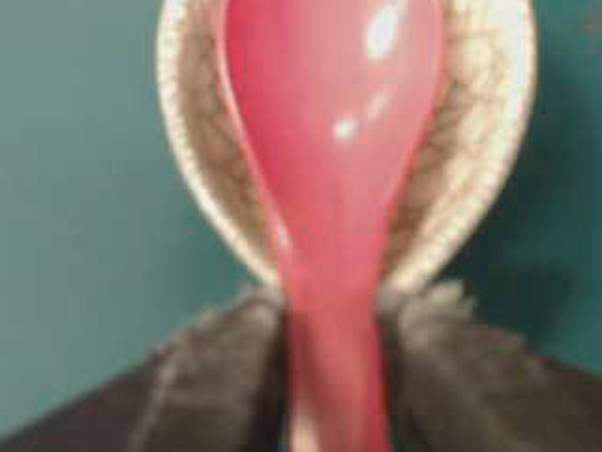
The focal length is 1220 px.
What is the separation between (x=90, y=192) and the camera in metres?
0.219

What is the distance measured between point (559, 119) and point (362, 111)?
0.057m

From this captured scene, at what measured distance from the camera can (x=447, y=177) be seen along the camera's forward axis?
0.658 ft

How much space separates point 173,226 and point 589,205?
7.4 centimetres

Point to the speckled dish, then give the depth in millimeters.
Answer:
(494,23), 207 millimeters

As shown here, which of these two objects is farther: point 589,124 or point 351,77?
point 589,124

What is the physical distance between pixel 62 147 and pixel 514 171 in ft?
0.271

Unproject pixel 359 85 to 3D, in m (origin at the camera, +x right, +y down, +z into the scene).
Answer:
(0.009, -0.022, 0.189)

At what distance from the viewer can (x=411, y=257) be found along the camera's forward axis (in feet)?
0.610

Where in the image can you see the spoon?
[334,60]

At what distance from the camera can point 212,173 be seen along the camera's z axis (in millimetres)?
192

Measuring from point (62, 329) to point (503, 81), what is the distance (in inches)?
3.30

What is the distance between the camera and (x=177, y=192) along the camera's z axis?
21.9 cm

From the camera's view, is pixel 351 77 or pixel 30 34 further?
pixel 30 34

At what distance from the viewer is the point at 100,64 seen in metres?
0.235

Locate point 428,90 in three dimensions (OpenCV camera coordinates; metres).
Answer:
(0.020, -0.021, 0.189)

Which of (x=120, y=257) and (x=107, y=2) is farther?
(x=107, y=2)

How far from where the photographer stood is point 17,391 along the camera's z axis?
7.74 inches

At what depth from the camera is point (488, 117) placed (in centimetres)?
20.1
